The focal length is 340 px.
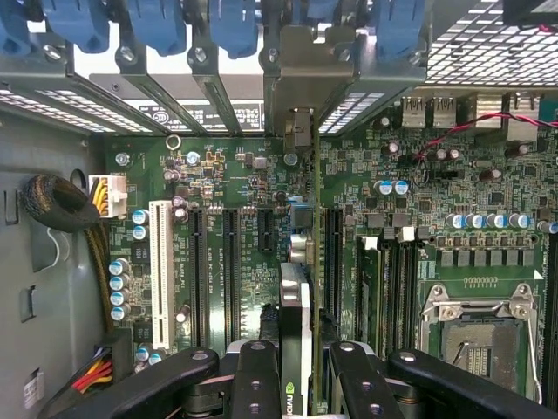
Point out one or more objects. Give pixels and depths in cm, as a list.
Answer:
- motherboard (243, 174): 20.7 cm
- gpu (296, 324): 12.9 cm
- CPU socket (476, 331): 21.7 cm
- blue slot latches (234, 23): 8.4 cm
- silvery bracket (299, 87): 10.8 cm

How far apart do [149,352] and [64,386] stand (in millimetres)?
49

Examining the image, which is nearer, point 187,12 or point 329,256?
point 187,12

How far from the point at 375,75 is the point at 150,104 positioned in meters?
0.085

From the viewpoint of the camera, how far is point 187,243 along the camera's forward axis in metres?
0.208

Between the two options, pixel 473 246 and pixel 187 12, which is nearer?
pixel 187 12

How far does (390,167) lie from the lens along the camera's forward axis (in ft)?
0.686

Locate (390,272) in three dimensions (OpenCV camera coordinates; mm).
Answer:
(69, 36, 211)

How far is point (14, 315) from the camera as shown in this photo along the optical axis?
0.141 m

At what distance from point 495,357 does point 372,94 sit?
7.87 inches

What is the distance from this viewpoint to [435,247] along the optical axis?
214 mm

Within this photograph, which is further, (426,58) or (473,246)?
(473,246)

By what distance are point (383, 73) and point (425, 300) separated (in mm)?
163

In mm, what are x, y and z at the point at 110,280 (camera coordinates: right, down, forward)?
(-101, 40, 206)

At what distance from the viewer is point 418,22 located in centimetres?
8.4

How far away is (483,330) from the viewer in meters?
0.217

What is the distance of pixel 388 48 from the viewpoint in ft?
0.299

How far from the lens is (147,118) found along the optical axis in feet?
0.518
